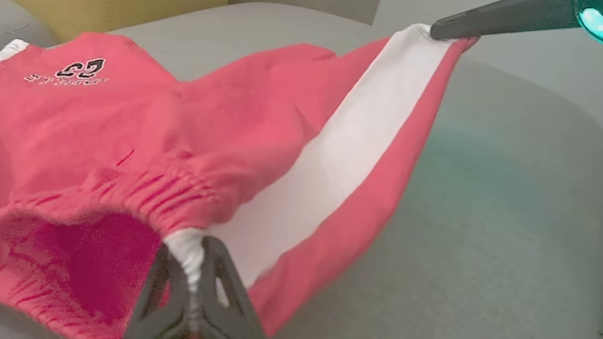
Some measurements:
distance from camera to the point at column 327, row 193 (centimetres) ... 18.7
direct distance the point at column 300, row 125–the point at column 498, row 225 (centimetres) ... 16.5
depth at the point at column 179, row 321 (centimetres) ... 7.3
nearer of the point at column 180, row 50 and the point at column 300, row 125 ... point at column 300, row 125
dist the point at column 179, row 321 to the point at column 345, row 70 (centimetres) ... 24.4
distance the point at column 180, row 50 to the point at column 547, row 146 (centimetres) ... 34.0
